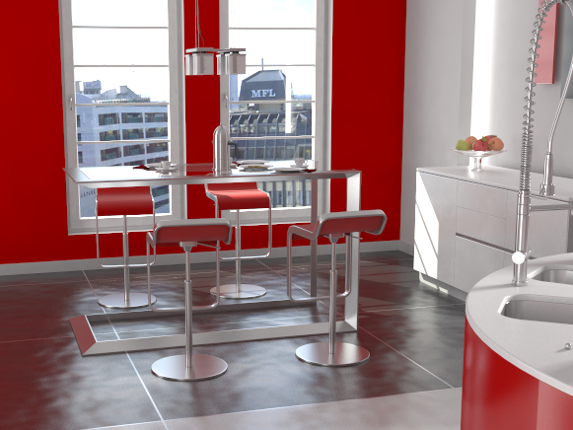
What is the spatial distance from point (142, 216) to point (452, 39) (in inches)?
114

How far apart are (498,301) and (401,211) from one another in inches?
211

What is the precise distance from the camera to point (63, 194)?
23.0ft

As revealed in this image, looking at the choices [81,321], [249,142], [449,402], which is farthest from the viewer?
[249,142]

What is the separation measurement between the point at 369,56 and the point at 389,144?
2.61ft

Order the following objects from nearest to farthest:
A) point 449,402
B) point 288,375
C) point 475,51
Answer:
point 449,402, point 288,375, point 475,51

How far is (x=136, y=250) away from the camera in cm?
728

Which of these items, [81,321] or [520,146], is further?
[520,146]

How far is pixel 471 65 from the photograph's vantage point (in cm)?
698

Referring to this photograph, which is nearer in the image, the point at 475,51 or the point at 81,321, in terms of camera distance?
the point at 81,321

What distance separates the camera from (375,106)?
25.6ft

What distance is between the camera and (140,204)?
590 cm

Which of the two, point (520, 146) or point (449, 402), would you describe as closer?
point (449, 402)

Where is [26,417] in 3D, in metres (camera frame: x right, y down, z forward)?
(-1.21, 0.95, 3.99)

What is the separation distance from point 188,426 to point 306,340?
4.79 ft

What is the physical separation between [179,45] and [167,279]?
1.97m

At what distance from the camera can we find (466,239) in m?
6.07

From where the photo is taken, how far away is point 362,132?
7.80m

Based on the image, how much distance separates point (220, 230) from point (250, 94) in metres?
3.28

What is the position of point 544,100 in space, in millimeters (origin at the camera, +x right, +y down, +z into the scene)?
(1812, -806, 6317)

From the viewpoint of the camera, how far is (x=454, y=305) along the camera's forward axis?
6119 millimetres

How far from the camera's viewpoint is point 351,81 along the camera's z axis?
7.69 meters

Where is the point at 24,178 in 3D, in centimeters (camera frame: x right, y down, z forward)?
(-210, -30, 688)
